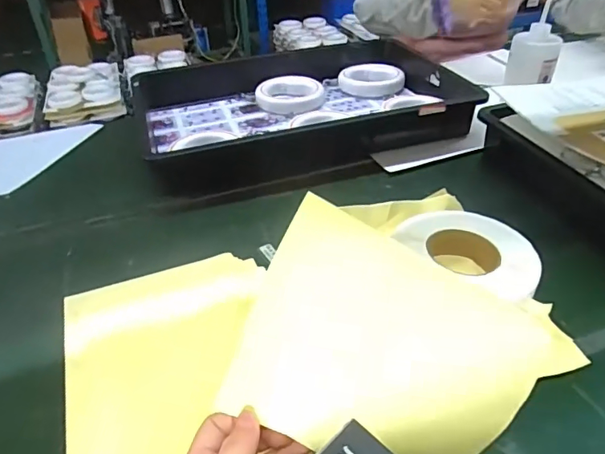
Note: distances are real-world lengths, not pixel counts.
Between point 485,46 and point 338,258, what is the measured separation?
1.086 meters

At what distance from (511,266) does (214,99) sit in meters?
0.691

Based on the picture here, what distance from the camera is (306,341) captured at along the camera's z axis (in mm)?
390

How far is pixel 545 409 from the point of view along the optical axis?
1.414 feet

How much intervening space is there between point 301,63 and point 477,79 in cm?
43.2

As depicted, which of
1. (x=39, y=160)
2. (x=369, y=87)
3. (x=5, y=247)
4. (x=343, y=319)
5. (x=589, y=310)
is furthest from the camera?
(x=369, y=87)

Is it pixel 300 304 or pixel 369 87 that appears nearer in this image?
pixel 300 304

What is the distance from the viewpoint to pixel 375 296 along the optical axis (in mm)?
399

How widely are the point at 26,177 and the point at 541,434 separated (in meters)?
0.807

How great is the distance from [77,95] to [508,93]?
2.002m

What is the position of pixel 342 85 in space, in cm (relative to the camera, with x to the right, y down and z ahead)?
(8.2, -29.4, 100.6)

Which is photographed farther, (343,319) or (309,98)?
(309,98)

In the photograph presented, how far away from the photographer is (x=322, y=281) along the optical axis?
0.405 meters

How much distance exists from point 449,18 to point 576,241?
57.6 centimetres

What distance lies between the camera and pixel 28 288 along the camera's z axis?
0.579 meters

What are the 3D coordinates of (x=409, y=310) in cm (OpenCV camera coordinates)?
(8.6, 6.7, 39.0)

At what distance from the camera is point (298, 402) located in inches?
14.71

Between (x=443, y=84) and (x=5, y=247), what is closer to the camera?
(x=5, y=247)

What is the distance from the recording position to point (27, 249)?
24.68 inches

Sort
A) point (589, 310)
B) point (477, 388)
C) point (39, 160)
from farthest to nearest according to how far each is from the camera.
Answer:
point (39, 160) > point (589, 310) > point (477, 388)

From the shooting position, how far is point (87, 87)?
2258 mm

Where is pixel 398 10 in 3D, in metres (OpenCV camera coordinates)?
(0.202, -0.457, 1.021)

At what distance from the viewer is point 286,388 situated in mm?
376
